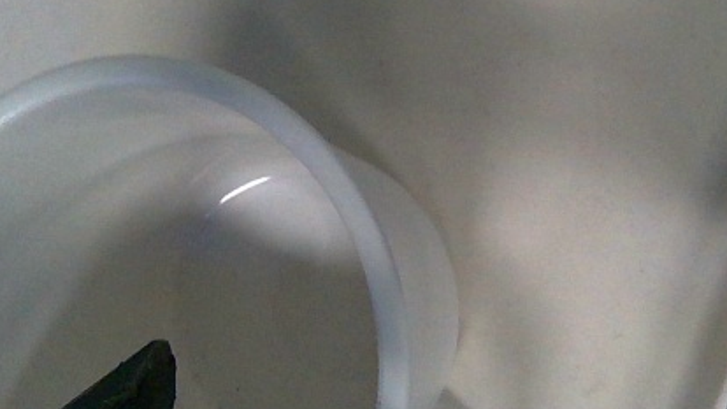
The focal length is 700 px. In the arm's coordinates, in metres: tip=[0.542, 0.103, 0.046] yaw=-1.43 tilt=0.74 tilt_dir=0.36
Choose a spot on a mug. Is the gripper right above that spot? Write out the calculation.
Mug: pixel (190, 234)
Where the gripper would land: (493, 357)
Gap right in the image ≈ -0.080 m
Gap up in the image ≈ 0.030 m
Image right, in the arm's axes = (cos(yaw), sin(yaw)) = (cos(-1.43), sin(-1.43)) = (0.140, -0.990)
Image up, in the arm's axes = (-sin(yaw), cos(yaw)) = (0.990, 0.140)
Move = gap right × image right + gap up × image up = -0.080 × (0.140, -0.990) + 0.030 × (0.990, 0.140) = (0.018, 0.083) m
Target = tip + move = (0.542, 0.103) + (0.018, 0.083) = (0.560, 0.186) m
Distance to move = √(0.018² + 0.083²) = 0.085 m
Lined up (within 0.02 m)? 0.085 ≥ 0.02, so no
